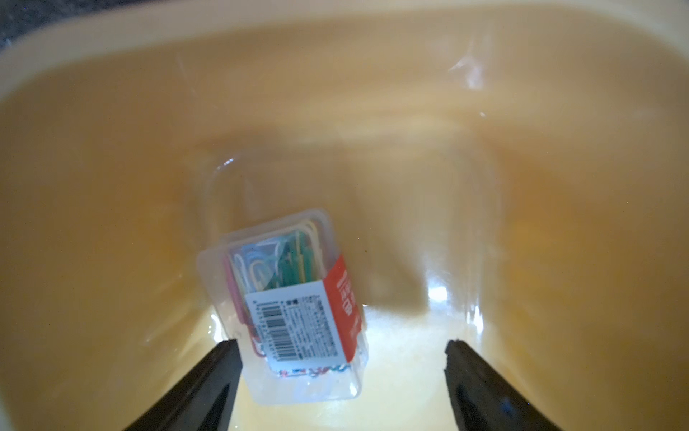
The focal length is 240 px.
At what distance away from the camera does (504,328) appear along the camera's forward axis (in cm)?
11.2

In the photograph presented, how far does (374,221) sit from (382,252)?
14 millimetres

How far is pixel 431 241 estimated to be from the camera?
0.104m

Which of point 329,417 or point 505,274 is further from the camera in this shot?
point 329,417

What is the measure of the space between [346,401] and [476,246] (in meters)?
0.098

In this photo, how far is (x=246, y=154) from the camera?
0.102m

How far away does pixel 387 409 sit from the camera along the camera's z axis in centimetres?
12.6

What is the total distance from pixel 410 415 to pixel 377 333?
0.049 m

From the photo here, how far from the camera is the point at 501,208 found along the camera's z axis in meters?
0.098

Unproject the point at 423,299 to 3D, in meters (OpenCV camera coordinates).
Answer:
(0.038, 0.036, 0.111)

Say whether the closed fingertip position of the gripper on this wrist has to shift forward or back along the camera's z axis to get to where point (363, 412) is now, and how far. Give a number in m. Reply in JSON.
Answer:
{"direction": "forward", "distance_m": 0.032}

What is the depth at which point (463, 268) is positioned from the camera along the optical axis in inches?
4.16

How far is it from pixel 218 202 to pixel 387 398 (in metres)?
0.123

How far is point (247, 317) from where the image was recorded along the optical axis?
0.101 meters

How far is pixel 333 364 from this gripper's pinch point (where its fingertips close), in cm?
0.9

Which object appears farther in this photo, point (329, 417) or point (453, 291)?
point (329, 417)

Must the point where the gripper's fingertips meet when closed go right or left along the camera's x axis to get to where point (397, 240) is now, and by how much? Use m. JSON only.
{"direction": "right", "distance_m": 0.024}

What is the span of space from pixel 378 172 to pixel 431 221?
0.098 ft

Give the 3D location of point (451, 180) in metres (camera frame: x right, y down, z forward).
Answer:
(0.045, -0.013, 0.097)

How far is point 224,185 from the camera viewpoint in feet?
0.346

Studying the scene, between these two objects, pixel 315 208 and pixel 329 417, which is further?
pixel 329 417

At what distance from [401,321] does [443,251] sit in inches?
1.47

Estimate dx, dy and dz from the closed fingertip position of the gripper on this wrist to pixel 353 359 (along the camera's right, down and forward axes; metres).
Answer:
(0.005, 0.006, 0.006)

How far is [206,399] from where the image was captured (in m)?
0.073

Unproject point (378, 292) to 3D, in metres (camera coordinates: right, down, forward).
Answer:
(0.017, 0.033, 0.111)
